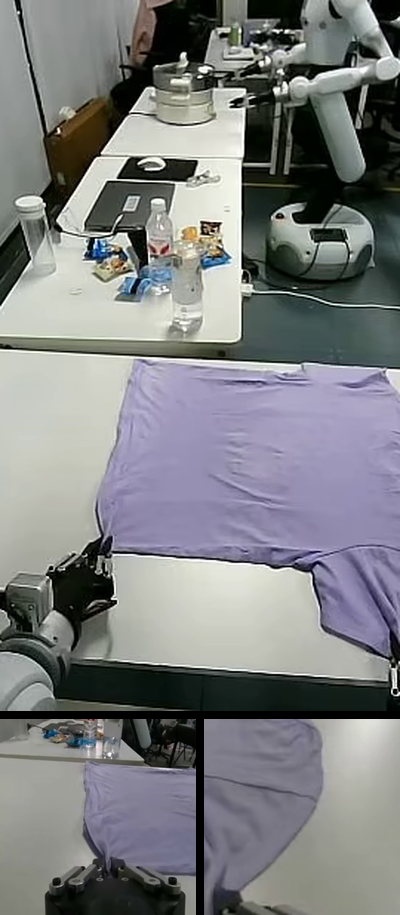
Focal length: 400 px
60 centimetres — is the surface at [357, 914] closer than that to the camera?
Answer: Yes
Which one is farther, camera-wise: the surface at [344, 836] or the surface at [306, 881]?
Answer: The surface at [344, 836]
I want to know how far the surface at [302, 885] is from the camera. [centimeters]
Answer: 29 centimetres
